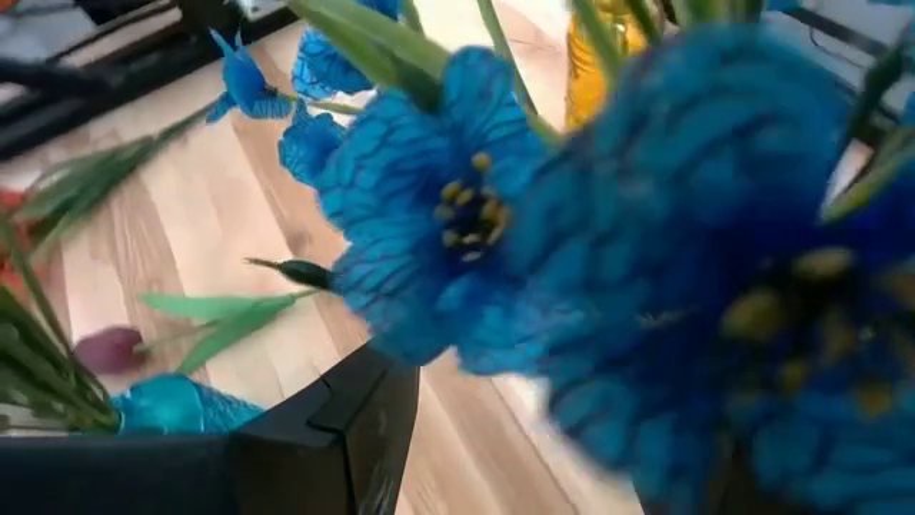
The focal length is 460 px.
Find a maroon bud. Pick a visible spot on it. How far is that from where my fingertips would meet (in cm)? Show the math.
Where the fingertips would meet: pixel (509, 339), depth ≈ 10.9 cm
Maroon bud: pixel (106, 351), depth ≈ 32.3 cm
Ahead = object depth - fingertip depth = 32.3 - 10.9 = 21.4 cm
Right of the fingertips ≈ -26.3 cm
Down from the fingertips ≈ 4.6 cm
Total distance = sqrt(ahead^2 + right^2 + down^2) = sqrt(21.4^2 + (-26.3)^2 + 4.6^2) = 34.2 cm
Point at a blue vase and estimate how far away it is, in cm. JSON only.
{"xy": [166, 406], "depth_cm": 22.4}
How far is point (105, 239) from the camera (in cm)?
41.0
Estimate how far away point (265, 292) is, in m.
0.36
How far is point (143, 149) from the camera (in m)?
0.45
